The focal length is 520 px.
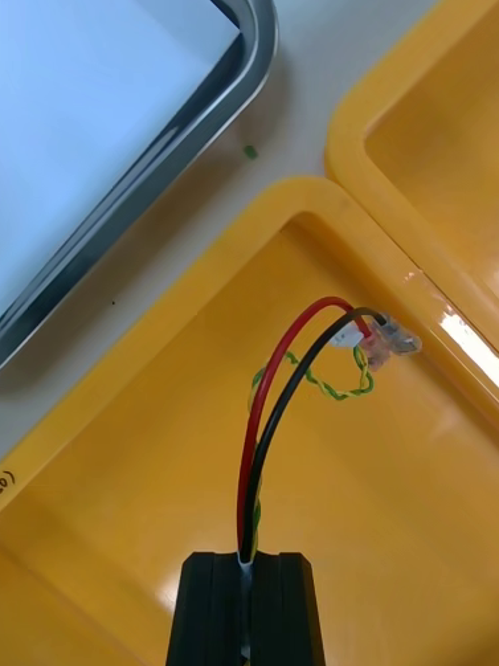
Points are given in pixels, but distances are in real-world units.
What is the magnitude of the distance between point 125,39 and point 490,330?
8.78 inches

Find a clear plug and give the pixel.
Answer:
(389, 343)

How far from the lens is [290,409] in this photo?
11.87 inches

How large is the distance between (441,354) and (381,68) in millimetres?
130

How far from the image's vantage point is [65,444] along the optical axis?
0.238m

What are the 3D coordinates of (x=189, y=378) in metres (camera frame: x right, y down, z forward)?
(-0.034, 0.025, 0.298)

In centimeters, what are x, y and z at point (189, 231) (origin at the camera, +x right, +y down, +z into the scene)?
(-3.2, -5.5, 28.1)

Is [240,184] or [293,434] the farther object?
[293,434]

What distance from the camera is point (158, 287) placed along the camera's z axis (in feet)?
0.948

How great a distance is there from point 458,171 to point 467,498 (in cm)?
19.0

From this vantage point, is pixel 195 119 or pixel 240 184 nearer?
pixel 195 119

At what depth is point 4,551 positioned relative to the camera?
32.2 centimetres

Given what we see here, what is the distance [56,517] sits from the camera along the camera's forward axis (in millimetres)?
320

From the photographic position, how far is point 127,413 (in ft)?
0.997

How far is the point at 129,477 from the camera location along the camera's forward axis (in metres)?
0.313

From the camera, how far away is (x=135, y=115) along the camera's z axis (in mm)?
263

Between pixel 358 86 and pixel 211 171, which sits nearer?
pixel 358 86

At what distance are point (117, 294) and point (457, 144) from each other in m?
0.198
